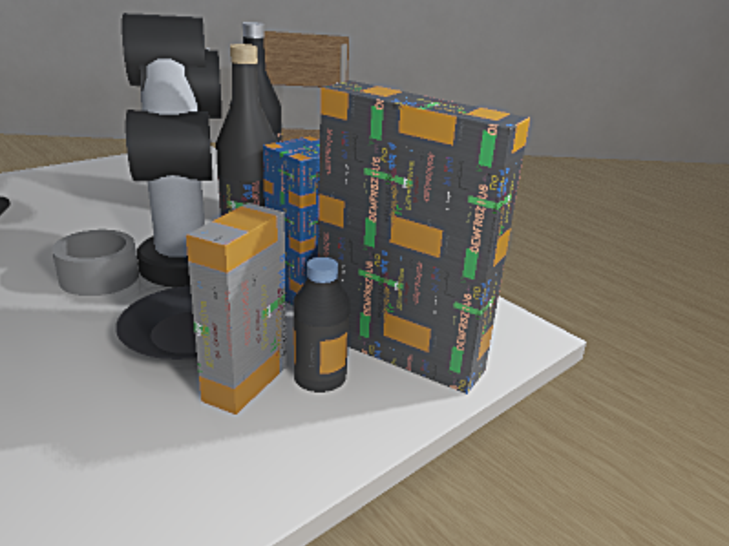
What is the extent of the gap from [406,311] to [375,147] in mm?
178

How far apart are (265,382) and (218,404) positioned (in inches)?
2.18

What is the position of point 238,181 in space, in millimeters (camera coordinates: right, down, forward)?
(-153, -111, 796)

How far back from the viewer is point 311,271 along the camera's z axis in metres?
0.630

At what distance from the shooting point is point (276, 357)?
2.253ft

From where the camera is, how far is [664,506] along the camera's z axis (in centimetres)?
158.9

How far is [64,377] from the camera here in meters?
0.685

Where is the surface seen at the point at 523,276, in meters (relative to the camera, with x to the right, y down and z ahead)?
(0.681, 0.016, 2.687)

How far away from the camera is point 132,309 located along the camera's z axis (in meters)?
0.770

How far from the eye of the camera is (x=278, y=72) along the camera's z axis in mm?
2672

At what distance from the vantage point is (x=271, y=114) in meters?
0.960

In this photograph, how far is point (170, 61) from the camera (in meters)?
0.812

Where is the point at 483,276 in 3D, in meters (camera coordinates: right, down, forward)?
(0.116, 0.004, 0.617)

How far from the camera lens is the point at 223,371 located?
0.622 meters

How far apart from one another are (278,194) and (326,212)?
4.23 inches
